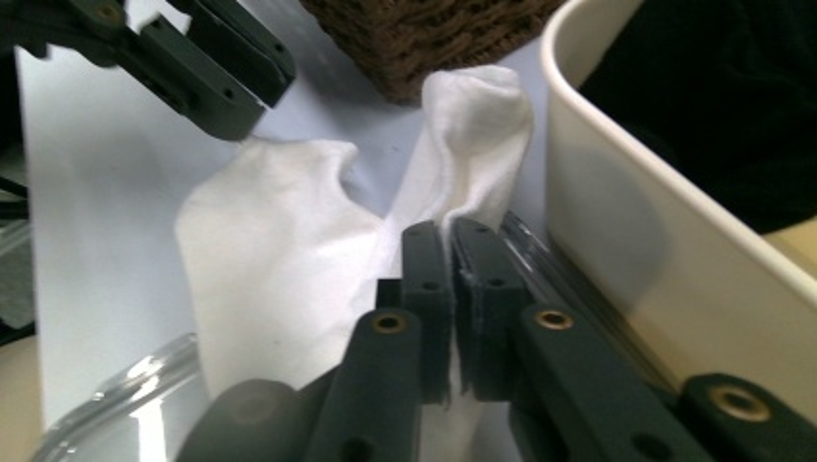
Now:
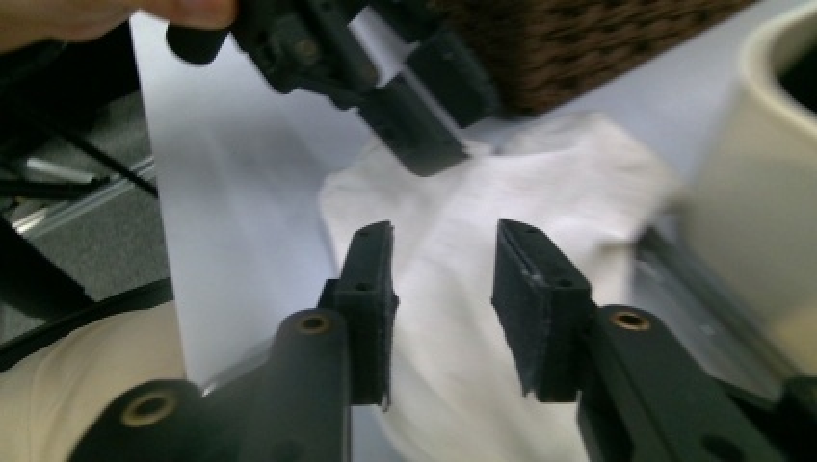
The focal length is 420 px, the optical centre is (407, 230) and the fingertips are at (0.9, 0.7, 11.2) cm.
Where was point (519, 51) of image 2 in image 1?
[376, 38]
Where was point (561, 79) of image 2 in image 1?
[432, 67]
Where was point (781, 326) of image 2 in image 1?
[631, 317]
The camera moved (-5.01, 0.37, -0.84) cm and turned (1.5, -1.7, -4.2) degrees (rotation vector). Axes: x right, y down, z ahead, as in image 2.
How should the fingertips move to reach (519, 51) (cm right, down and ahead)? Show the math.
Match in image 1: (376, 38)
Lens distortion: small
With the camera's turn undone = (376, 38) rotated by (-1.5, 1.7, 4.2) degrees = (402, 50)
Parallax in x = 402 - 519 = -117 px
Pixels from centre = 402 - 407 = -5 px
Depth = (focal length * move right - pixels from centre * move ahead) / parallax = (420 * (-5.01) - (-5) * (-0.84)) / (-117) = (-2104.2 - 4.2) / (-117) = -2108.4 / (-117) = 18.0 cm
Right of the camera = (x - centre x) * depth / focal length = (519 - 407) * 18.0 / 420 = 4.8 cm
Down from the camera = (y - centre y) * depth / focal length = (51 - 230) * 18.0 / 420 = -7.7 cm
Offset = (right, down, depth) - fingertips = (4.8, -7.7, 18.0) - (0.9, 0.7, 11.2) = (3.9, -8.4, 6.8) cm
Between the fingers? no
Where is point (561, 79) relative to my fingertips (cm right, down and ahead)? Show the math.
Match in image 1: (432, 67)
Lens distortion: small
With the camera's turn undone = (432, 67) rotated by (-1.5, 1.7, 4.2) degrees = (456, 82)
Parallax in x = 456 - 561 = -105 px
Pixels from centre = 456 - 407 = 49 px
Depth = (focal length * move right - pixels from centre * move ahead) / parallax = (420 * (-5.01) - 49 * (-0.84)) / (-105) = (-2104.2 - (-41.16)) / (-105) = -2063.04 / (-105) = 19.6 cm
Right of the camera = (x - centre x) * depth / focal length = (561 - 407) * 19.6 / 420 = 7.2 cm
Down from the camera = (y - centre y) * depth / focal length = (79 - 230) * 19.6 / 420 = -7.0 cm
Offset = (right, down, depth) - fingertips = (7.2, -7.0, 19.6) - (0.9, 0.7, 11.2) = (6.3, -7.7, 8.4) cm
Between the fingers? no
